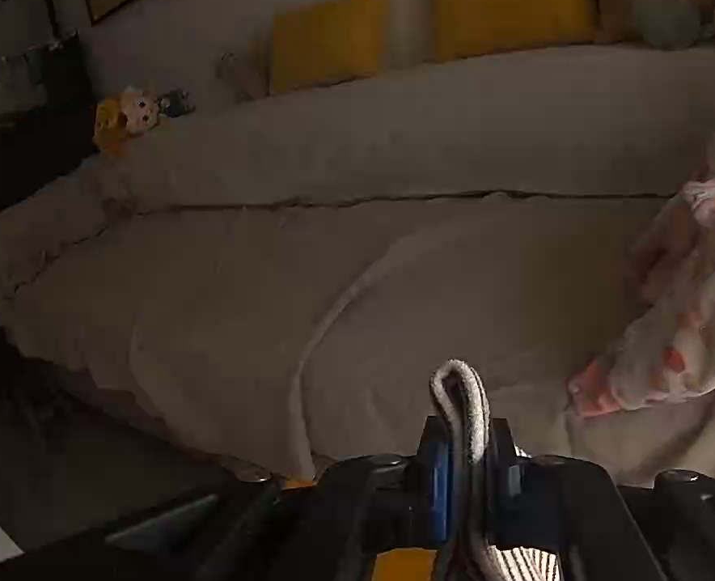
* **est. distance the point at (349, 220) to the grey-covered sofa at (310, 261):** 0.18 m.
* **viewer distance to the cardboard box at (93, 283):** Not visible.
